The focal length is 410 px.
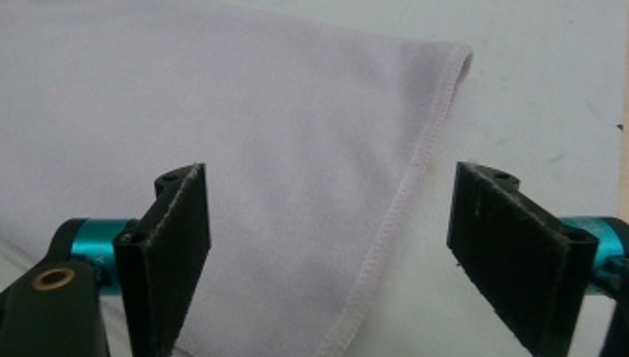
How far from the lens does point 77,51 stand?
10.74 inches

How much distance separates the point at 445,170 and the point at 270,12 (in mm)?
178

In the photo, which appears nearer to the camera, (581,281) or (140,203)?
(581,281)

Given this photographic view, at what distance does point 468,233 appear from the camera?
3.79 inches

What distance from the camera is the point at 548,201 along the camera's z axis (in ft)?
0.552

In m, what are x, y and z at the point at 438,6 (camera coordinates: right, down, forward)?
(0.081, -0.114, 0.271)

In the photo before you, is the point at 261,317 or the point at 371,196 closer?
the point at 261,317

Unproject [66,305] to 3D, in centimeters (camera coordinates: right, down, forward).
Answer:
(-3.6, 1.8, 5.6)

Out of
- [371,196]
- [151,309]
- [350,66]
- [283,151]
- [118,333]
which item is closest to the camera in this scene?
[151,309]

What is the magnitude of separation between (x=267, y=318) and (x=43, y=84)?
0.222m

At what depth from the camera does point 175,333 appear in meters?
0.077

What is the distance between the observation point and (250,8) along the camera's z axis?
0.290 m

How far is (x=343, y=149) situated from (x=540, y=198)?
0.277 feet

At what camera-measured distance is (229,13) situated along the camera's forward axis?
0.288m

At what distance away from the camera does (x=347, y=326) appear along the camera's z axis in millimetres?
140

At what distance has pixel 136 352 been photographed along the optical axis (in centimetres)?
6.9

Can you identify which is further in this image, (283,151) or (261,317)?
(283,151)

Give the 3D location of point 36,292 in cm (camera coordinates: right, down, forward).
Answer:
(-4.2, 1.7, 5.8)

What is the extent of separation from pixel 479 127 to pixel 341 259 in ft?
0.316

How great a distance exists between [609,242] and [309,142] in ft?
0.451

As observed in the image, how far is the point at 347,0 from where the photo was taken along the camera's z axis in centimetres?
28.6

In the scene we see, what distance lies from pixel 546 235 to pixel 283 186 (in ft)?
0.400

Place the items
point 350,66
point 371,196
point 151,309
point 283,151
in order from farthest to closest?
point 350,66 > point 283,151 > point 371,196 > point 151,309
